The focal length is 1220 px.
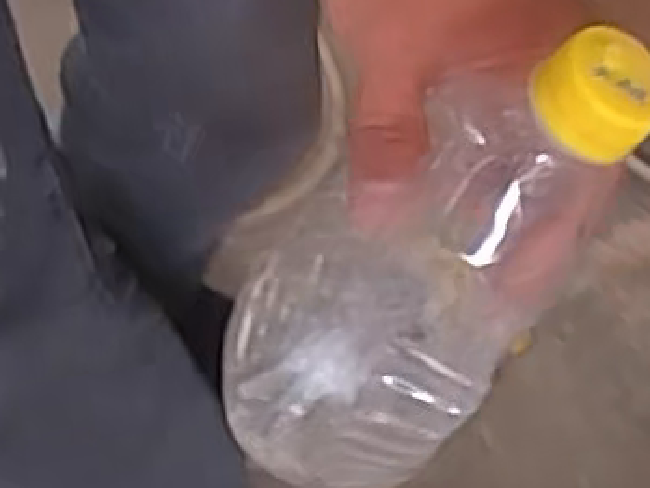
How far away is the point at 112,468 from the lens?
636mm

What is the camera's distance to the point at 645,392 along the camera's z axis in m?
0.954

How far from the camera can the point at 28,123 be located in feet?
1.829

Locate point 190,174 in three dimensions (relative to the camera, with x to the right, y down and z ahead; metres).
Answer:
(-0.073, -0.039, 0.692)

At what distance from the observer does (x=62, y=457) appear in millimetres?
620

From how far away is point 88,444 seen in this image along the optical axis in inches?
24.55

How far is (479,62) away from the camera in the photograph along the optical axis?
368mm

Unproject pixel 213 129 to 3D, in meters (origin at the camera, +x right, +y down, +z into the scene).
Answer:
(-0.056, -0.059, 0.639)

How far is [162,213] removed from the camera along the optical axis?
748 millimetres

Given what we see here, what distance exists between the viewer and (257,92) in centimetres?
60.6

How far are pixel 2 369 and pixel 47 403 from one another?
31 mm

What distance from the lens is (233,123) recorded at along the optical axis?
0.629 m

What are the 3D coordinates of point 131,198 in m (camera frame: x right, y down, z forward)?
(-0.113, -0.028, 0.745)
